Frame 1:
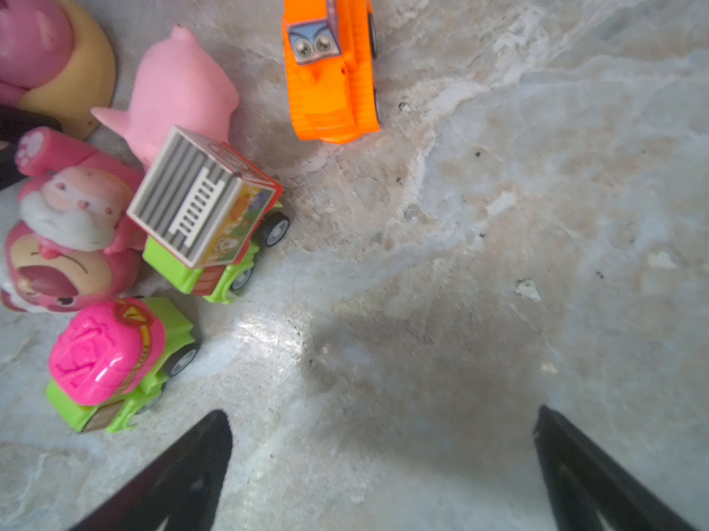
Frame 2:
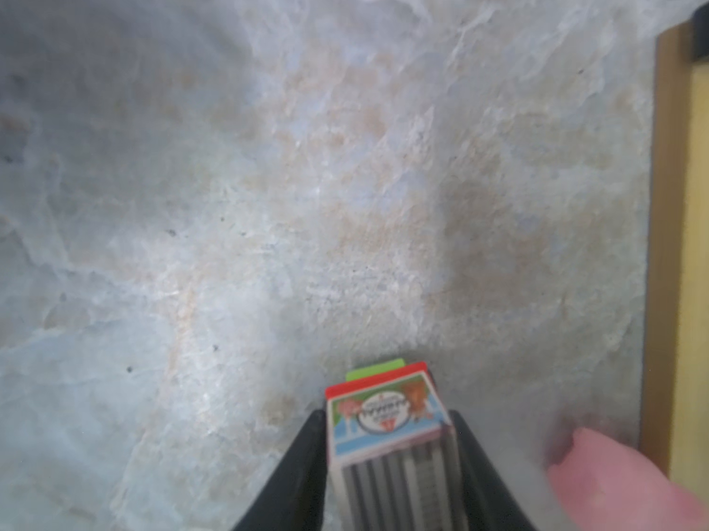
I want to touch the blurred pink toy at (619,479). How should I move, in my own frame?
7.4 cm to the right, 1.7 cm down, 0.5 cm back.

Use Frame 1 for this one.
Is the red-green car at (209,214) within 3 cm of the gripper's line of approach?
No.

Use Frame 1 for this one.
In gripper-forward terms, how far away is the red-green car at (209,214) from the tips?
2.1 cm.

